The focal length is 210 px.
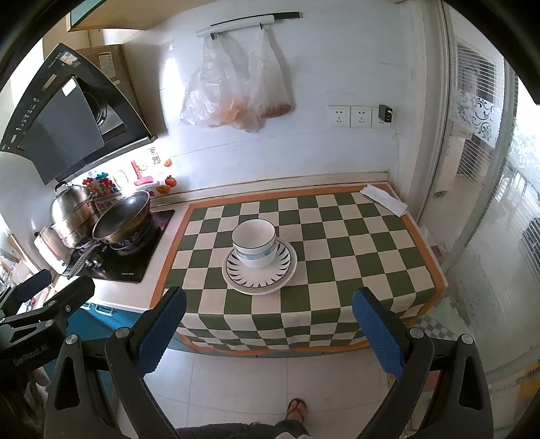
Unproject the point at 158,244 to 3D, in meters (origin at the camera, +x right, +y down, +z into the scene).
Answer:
(-0.448, 0.063, 0.762)

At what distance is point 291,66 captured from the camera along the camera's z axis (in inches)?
21.90

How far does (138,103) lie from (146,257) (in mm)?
630

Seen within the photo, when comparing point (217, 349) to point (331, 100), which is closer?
point (331, 100)

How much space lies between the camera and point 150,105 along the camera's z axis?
0.631 meters

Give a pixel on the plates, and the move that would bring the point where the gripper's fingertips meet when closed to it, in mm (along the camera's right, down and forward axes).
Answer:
(260, 282), offset (-24, 106, 415)

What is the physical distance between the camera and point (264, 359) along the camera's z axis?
42.27 inches

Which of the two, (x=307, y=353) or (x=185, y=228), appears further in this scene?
(x=307, y=353)

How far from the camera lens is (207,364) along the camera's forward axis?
1070mm

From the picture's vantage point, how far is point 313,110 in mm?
670

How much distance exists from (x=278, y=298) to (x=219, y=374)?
909mm

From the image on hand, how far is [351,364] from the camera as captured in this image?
964 mm

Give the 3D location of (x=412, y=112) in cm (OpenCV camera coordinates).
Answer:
(54.1, -43.5, 56.0)

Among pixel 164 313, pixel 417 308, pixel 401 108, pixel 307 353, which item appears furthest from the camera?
pixel 307 353

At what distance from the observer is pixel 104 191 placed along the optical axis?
3.005 ft

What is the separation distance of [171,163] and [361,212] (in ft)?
2.672

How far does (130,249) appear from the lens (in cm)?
72.7

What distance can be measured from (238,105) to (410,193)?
0.736 m
